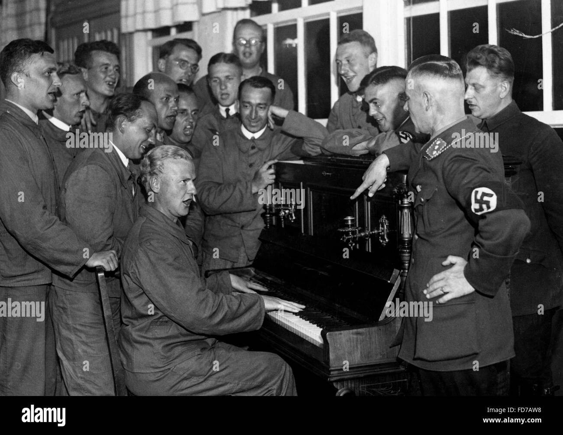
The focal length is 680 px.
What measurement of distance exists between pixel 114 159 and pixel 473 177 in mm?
2027

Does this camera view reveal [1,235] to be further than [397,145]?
Yes

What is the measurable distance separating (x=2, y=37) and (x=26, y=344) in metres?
6.85

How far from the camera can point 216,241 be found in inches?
173

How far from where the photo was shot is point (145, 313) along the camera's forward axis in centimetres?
297

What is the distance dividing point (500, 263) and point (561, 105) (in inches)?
59.6

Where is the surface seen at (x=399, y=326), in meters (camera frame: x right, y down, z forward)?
(0.50, 0.46, 2.84)

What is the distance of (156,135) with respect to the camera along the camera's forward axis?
417 centimetres

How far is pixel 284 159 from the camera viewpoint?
429 cm

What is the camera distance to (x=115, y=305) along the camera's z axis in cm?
363

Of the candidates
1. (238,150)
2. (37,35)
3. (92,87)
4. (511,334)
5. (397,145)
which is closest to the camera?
(511,334)

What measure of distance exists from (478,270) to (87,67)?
385 centimetres

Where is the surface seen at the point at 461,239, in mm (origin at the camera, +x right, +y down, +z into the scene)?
(653, 81, 2453)

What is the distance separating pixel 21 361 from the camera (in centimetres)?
357

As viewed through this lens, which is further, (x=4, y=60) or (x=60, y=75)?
(x=60, y=75)

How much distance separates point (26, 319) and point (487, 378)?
7.73ft

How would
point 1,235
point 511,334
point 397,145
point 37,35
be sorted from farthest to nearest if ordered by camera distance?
1. point 37,35
2. point 1,235
3. point 397,145
4. point 511,334

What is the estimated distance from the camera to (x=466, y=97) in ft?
10.4

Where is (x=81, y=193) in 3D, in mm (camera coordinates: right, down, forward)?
(-1022, -120, 3445)

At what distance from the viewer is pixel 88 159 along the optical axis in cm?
352

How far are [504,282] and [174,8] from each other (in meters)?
4.79

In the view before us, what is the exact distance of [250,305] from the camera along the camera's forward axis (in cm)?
313

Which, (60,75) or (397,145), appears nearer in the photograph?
(397,145)
